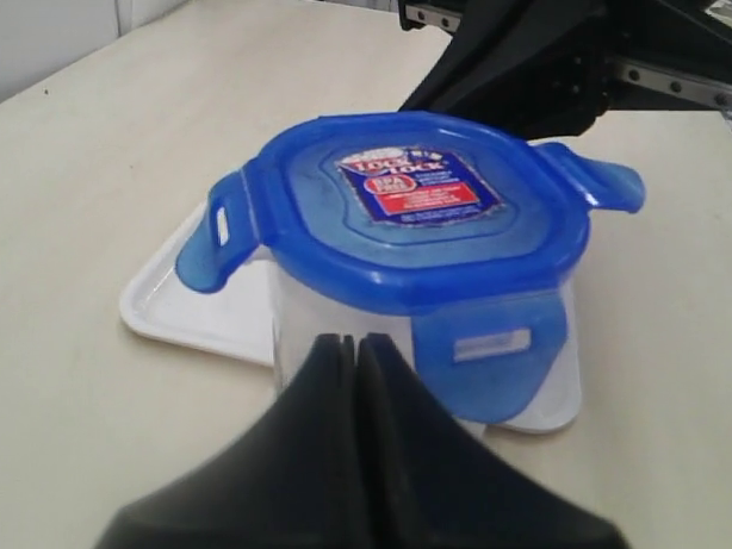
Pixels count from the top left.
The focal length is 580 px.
Q1. Say which is more distant from the camera: point (159, 372) or point (351, 164).
A1. point (159, 372)

Q2. Guess how far point (216, 94) is from the lens. Spell it out.
A2. fifty-seven centimetres

Q3. I'd like the distance from the camera to point (593, 103). Spell it out.
A3. twenty-one centimetres

Q4. Now determine: point (67, 230) or point (187, 403), which is farther from the camera?
A4. point (67, 230)

Q5. What distance separates point (532, 211) from the camera? Spell it out.
A5. fourteen centimetres

